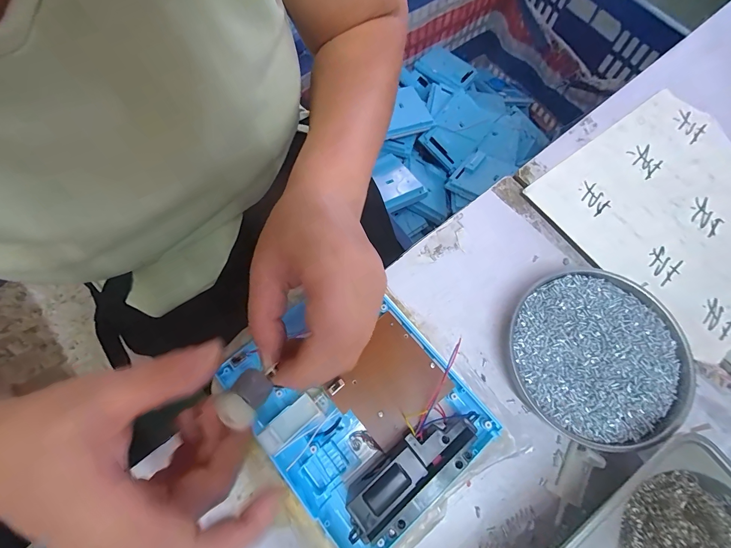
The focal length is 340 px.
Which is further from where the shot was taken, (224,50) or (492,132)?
(492,132)

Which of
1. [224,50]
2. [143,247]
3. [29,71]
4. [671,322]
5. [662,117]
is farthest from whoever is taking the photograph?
[662,117]

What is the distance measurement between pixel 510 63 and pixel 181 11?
1.26m

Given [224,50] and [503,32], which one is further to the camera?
[503,32]

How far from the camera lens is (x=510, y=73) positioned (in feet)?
3.77

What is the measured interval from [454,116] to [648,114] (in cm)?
54.2

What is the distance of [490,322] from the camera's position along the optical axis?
0.30m

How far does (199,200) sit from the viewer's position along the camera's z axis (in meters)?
0.23

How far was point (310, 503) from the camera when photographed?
22.0 cm

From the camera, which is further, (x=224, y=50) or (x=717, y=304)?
(x=717, y=304)

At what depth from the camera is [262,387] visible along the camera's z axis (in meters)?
0.18

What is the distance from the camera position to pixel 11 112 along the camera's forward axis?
151 millimetres

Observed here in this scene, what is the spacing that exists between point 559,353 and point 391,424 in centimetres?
15.0

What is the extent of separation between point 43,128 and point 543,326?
1.130 ft

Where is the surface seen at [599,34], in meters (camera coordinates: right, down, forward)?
(0.606, -0.622, 0.872)

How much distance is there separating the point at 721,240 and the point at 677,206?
47 millimetres

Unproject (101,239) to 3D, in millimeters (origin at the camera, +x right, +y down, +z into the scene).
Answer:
(-163, -22, 208)

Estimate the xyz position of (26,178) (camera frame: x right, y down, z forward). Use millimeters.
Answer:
(-167, -47, 166)

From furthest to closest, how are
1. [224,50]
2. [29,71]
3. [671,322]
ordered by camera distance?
1. [671,322]
2. [224,50]
3. [29,71]

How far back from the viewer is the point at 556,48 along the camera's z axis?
3.014 feet

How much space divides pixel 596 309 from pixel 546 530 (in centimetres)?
17.3

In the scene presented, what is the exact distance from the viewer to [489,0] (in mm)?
983

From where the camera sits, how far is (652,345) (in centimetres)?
27.0
